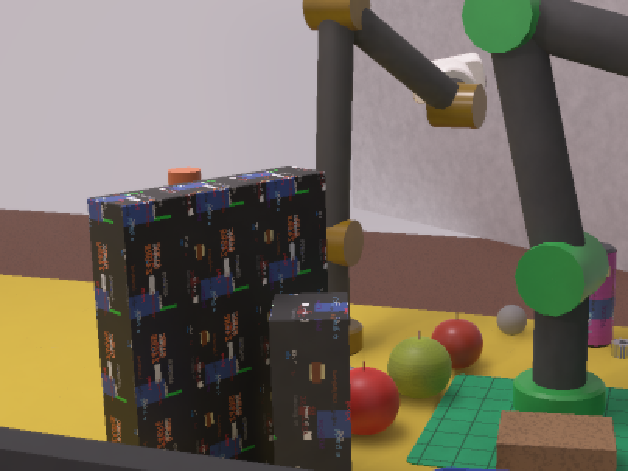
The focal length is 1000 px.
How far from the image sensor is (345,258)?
127.8 centimetres

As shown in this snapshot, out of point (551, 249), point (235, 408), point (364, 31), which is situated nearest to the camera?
point (235, 408)

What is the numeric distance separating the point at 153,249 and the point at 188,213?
0.141 ft

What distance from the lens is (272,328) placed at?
81.1cm

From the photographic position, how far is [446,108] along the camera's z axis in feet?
4.383

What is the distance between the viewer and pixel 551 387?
1080 mm

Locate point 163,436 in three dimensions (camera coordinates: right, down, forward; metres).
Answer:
(-0.124, 0.166, 0.839)

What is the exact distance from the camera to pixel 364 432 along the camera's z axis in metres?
1.049

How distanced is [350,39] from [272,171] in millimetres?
393

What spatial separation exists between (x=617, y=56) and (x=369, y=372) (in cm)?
41.3

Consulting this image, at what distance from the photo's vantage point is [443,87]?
4.338ft

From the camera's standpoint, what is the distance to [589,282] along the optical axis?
1.036m

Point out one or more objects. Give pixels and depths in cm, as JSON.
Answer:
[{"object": "ball", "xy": [512, 319], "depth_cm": 135.2}]

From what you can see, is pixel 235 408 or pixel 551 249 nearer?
pixel 235 408

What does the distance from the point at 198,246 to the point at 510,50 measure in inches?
15.97

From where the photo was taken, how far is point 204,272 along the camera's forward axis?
0.843 metres

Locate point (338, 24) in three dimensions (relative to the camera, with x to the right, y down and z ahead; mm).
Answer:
(30, -262, 1250)

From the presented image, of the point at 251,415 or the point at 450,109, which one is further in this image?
the point at 450,109
